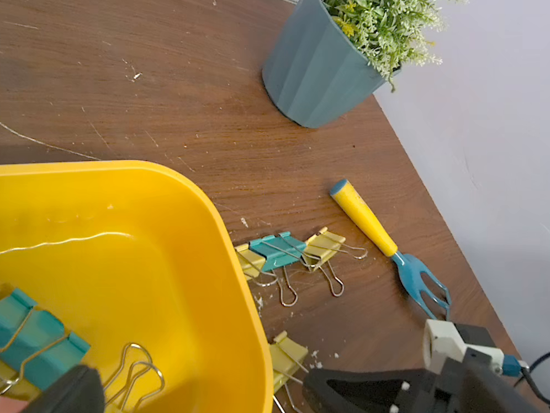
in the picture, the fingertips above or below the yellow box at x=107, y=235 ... below
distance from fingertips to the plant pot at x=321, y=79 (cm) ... 33.3
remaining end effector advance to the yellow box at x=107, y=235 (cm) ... 14.2
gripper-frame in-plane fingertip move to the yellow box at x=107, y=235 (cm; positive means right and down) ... (-11.5, 6.8)
